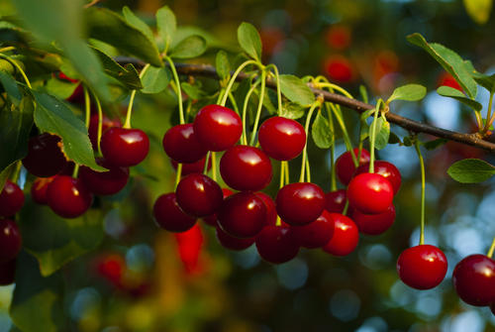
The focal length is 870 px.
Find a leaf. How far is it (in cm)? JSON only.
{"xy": [458, 97], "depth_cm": 34.1}
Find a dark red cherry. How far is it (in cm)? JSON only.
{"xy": [246, 168], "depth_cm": 32.4}
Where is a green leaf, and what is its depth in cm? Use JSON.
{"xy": [64, 129], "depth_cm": 31.0}
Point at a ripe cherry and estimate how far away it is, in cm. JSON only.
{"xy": [422, 267], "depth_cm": 34.8}
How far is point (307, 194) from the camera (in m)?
0.332
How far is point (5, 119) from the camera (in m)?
0.327
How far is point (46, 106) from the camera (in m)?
0.308
